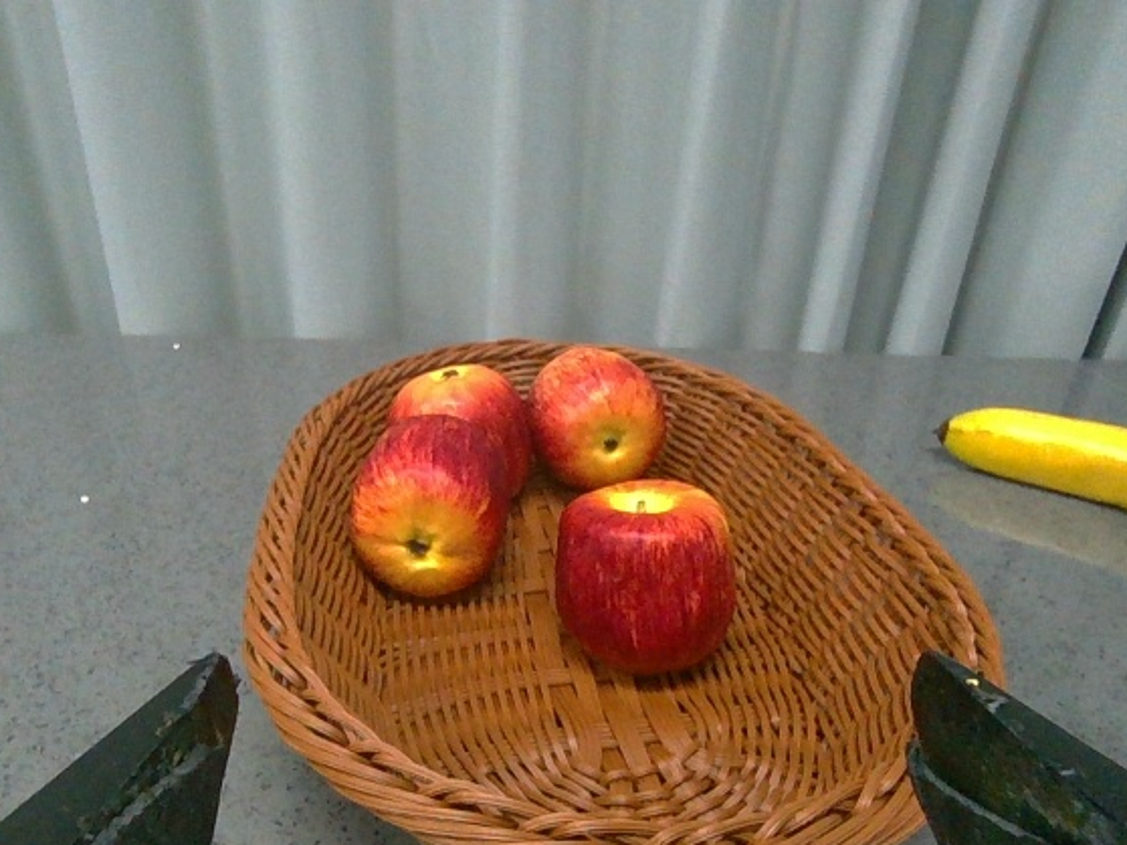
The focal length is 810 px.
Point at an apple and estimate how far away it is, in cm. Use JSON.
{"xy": [643, 546], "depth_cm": 26.8}
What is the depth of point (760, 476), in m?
0.38
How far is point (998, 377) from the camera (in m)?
0.62
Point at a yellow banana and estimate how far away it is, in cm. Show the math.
Position in the image: (1075, 455)
Opposite edges: (1032, 484), (1050, 414)
Size in the image = √((1050 - 1032)² + (484 - 414)²) = 72 px
Physical size ≈ 4.2 cm
Distance from the camera = focal length × physical size / size in the image = 810 × 4.2 / 72 = 47.2 cm
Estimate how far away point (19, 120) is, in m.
0.63
